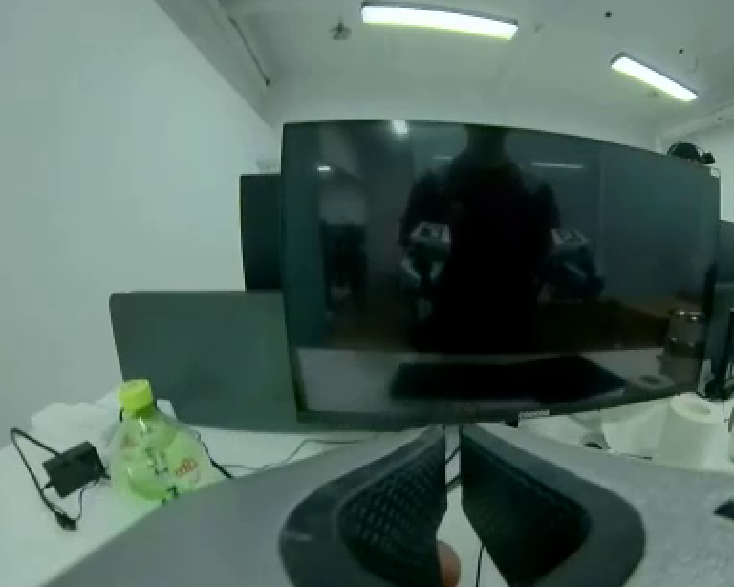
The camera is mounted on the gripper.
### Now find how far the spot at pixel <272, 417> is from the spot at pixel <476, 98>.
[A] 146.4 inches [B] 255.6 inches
[A] 146.4 inches

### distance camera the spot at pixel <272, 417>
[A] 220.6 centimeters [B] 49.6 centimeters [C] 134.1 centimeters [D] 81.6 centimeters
[B] 49.6 centimeters

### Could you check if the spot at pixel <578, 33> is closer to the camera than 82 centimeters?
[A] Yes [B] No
[B] No

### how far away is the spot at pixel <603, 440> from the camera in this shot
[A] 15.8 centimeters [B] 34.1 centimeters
[B] 34.1 centimeters

